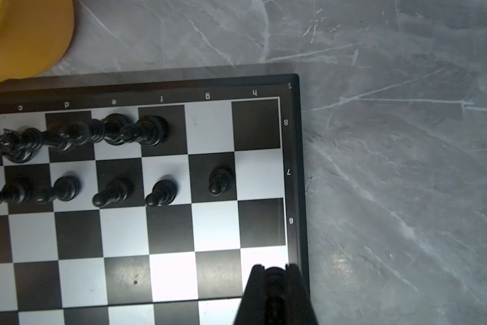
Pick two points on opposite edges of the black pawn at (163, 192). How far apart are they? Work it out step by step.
True size: about 2.1 cm
Endpoints: (154, 206), (172, 180)
Size in the image = sqrt((172 - 154)^2 + (206 - 180)^2) = 32 px
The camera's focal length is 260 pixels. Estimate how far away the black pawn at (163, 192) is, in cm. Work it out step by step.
Depth = focal length * true size / size in the image = 260 * 2.1 / 32 = 17.1 cm
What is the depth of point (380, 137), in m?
0.192
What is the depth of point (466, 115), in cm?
19.2
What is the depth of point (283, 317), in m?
0.076
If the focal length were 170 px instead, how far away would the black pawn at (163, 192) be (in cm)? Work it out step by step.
Depth = focal length * true size / size in the image = 170 * 2.1 / 32 = 11.2 cm
